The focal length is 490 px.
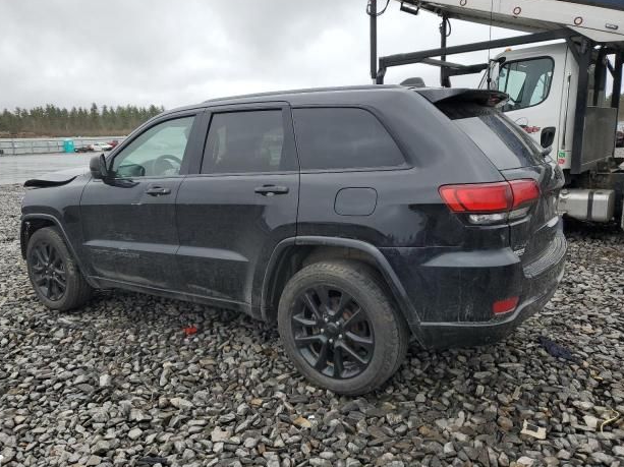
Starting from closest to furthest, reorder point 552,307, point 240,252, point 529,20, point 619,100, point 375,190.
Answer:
point 375,190, point 240,252, point 552,307, point 529,20, point 619,100

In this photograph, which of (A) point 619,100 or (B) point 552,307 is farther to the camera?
(A) point 619,100

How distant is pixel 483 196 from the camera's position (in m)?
2.42

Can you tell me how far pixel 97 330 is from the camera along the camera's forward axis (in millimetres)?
3991

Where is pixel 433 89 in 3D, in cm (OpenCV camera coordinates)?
(70, -83, 283)

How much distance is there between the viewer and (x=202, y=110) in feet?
11.5

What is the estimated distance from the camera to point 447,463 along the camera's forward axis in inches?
92.9

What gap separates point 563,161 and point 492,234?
15.7 feet

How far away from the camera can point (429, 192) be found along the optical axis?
98.1 inches

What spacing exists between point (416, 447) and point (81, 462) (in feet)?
5.49

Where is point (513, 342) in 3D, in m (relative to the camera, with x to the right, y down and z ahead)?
(1.45, 0.78, 3.53)

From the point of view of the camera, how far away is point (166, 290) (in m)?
3.65

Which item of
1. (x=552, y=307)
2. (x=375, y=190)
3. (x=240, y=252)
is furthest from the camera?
(x=552, y=307)

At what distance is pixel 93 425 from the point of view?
8.94 feet

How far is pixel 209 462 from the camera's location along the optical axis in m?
2.41

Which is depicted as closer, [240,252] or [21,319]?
[240,252]

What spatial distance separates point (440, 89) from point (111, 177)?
2.58m

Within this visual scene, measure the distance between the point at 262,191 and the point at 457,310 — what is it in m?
1.33

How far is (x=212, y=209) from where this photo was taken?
10.6ft

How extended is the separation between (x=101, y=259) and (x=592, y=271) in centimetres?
490

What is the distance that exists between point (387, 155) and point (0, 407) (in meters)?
2.73

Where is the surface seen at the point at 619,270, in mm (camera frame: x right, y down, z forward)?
(3311, 395, 5294)

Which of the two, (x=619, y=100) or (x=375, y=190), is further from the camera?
(x=619, y=100)
